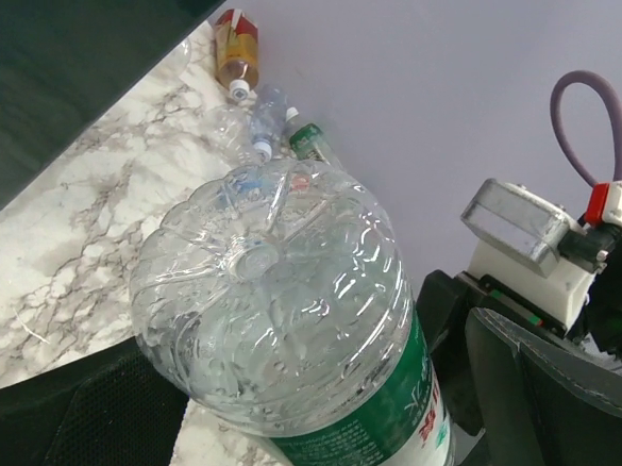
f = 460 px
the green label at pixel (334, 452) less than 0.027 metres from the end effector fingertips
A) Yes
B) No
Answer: B
